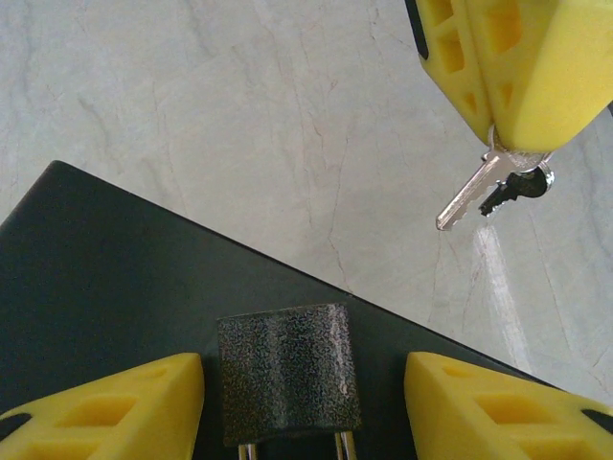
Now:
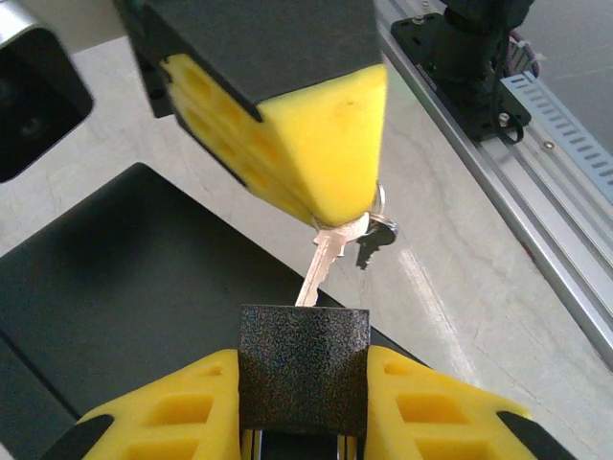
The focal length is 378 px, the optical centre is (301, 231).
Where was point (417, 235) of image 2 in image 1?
[550, 233]
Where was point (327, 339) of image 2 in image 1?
moved
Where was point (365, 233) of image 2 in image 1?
moved
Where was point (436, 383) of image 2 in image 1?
on the gripper
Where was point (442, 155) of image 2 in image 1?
[603, 140]
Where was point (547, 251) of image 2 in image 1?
out of view
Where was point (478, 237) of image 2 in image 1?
out of view
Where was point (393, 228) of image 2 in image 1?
moved
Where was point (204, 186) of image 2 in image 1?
[316, 129]
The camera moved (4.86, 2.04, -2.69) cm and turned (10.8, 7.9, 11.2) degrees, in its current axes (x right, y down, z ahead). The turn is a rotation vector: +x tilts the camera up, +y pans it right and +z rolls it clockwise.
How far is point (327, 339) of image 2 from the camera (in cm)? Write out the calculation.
In image 1: it moved, so can't triangulate
Depth by eye: about 8.7 cm
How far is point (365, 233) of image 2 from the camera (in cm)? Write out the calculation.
In image 1: it moved, so can't triangulate
Depth by eye: about 11.3 cm
